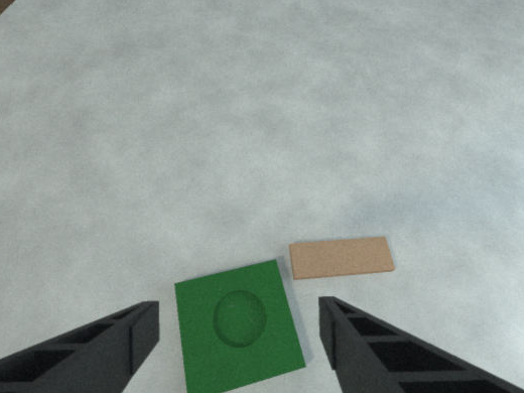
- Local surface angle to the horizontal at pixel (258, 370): 0 degrees
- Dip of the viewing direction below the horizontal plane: 61 degrees
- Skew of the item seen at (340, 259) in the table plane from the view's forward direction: 81 degrees
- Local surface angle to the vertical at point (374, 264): 90 degrees
